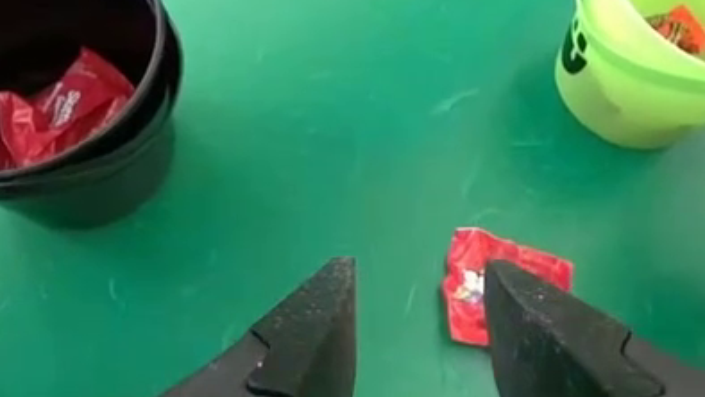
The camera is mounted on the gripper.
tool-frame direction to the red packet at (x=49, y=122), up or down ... down
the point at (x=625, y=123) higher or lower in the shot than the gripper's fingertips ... higher
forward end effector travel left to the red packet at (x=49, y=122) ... 24.2cm
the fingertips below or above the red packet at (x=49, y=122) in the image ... below
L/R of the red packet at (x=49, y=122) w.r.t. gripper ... left
